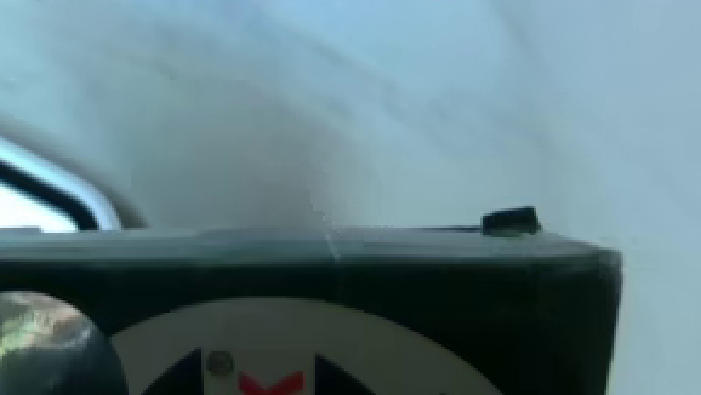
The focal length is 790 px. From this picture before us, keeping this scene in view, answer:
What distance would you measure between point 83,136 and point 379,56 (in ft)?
0.387

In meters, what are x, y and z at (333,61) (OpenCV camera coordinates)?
(-0.006, -0.041, 0.247)

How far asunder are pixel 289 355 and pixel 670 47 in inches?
7.52

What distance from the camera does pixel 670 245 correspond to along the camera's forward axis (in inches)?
10.77

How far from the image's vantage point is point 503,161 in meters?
0.261

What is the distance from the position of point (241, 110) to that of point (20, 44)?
0.263 feet

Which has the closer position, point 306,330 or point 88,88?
point 306,330

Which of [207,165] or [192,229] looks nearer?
[207,165]

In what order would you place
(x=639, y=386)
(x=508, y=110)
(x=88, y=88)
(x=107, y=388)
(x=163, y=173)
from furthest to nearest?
(x=639, y=386)
(x=163, y=173)
(x=88, y=88)
(x=508, y=110)
(x=107, y=388)

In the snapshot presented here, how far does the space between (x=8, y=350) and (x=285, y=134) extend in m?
0.210

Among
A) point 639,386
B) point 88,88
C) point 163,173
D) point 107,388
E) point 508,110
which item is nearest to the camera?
point 107,388

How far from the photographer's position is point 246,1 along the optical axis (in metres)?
0.238

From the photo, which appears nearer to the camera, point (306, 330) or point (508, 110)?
point (306, 330)

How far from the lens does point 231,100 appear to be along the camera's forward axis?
10.40 inches

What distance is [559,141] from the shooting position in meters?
0.253

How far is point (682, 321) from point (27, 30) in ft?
0.824

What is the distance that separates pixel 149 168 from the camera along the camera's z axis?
29.3 centimetres

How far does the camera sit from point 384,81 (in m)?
0.249

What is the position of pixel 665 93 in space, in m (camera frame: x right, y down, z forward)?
(0.086, -0.028, 0.236)

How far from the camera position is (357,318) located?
67 millimetres

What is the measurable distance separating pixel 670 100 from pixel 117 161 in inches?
7.30

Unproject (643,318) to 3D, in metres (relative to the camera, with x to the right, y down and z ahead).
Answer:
(0.105, 0.045, 0.299)

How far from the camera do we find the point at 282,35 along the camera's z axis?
0.800 ft
